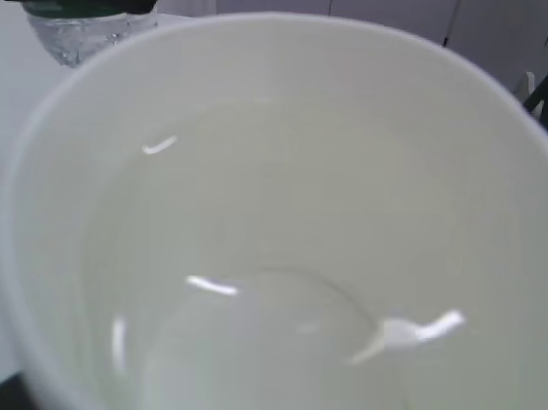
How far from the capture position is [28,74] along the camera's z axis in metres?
0.426

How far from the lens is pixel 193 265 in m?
0.232

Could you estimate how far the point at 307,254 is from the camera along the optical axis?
9.85 inches

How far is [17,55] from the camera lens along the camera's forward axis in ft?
1.480

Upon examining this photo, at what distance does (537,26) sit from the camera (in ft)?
4.657

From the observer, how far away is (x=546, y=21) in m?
1.410

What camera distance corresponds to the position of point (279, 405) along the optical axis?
0.208m
